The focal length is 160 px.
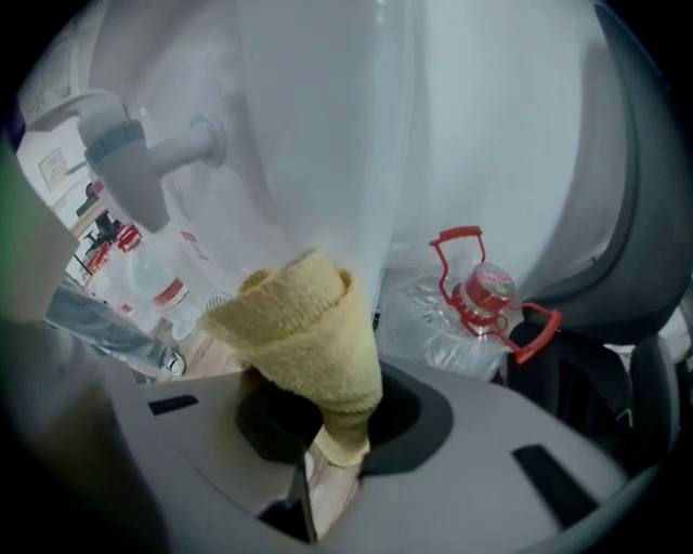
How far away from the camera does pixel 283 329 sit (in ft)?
0.190

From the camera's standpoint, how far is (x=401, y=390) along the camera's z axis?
0.214 feet

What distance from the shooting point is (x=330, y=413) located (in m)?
0.067

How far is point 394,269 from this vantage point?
0.373 meters

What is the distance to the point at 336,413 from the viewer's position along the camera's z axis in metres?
0.066

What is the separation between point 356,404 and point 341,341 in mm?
35

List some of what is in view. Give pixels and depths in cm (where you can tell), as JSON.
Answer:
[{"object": "yellow terry cloth", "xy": [304, 325], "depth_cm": 5.9}, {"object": "grey tap", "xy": [130, 152]}, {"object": "water dispenser", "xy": [325, 130]}]

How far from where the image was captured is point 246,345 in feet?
0.195

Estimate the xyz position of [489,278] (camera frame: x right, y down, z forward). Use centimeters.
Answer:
(15.3, 0.3, 14.8)

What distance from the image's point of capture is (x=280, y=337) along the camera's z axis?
0.059 meters

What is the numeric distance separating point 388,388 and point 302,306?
6.0cm

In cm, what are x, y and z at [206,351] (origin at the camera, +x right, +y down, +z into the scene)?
(-63.4, 33.4, 55.6)

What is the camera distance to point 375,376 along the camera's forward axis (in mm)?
70

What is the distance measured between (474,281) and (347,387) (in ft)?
0.577
